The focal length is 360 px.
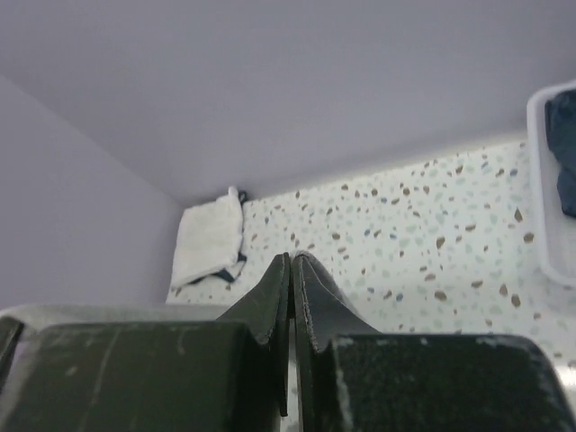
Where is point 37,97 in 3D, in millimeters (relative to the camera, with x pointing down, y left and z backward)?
(-272, 567, -769)

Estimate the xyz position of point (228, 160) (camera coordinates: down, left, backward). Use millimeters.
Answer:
(-152, 167, -884)

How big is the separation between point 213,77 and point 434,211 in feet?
1.64

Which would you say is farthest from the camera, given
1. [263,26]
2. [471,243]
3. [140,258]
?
[140,258]

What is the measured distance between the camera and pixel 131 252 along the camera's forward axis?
928mm

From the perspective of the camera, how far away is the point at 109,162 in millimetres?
912

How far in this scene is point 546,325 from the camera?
518 mm

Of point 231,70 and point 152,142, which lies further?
point 152,142

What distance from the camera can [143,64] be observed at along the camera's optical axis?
665mm

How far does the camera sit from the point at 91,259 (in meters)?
0.83

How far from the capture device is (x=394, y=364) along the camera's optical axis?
0.102 ft

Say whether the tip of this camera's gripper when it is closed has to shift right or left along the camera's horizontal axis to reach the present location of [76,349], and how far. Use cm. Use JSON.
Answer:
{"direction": "left", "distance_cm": 1.9}

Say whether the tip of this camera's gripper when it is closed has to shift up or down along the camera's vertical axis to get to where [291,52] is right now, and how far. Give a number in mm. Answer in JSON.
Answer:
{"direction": "up", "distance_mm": 310}

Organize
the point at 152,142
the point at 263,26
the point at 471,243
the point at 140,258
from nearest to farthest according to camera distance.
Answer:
the point at 263,26 < the point at 471,243 < the point at 152,142 < the point at 140,258

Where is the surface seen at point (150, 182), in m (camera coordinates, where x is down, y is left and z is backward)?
(-0.112, 0.413, -1.009)

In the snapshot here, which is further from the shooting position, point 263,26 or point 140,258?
point 140,258

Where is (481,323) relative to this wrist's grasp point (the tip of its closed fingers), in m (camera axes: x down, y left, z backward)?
(0.145, -0.300, -0.412)

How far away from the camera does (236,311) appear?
8.6cm

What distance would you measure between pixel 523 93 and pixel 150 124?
0.76 metres

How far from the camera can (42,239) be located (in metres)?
0.75

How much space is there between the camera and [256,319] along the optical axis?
0.264ft

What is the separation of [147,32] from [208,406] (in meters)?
0.72

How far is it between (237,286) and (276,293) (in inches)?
30.66

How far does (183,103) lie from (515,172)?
668 mm

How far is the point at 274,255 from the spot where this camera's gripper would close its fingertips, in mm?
699

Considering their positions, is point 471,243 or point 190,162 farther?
point 190,162

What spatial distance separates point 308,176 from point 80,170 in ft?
1.81
